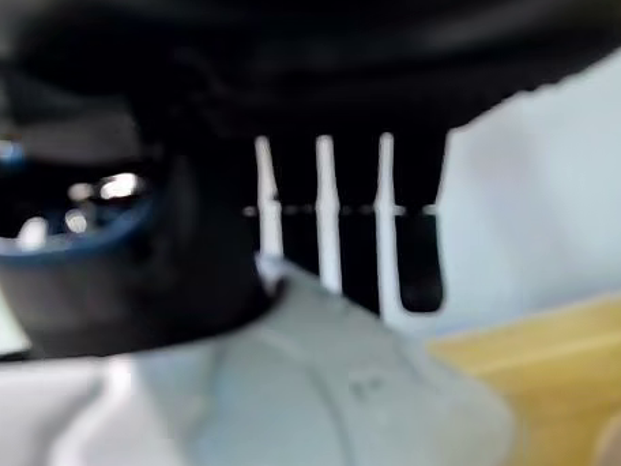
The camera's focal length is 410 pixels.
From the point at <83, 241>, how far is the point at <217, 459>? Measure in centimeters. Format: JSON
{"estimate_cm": 4}
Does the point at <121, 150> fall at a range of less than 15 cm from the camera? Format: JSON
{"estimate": true}
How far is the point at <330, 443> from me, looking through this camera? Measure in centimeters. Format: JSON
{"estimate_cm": 6}
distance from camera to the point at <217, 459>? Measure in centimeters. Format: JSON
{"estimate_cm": 6}
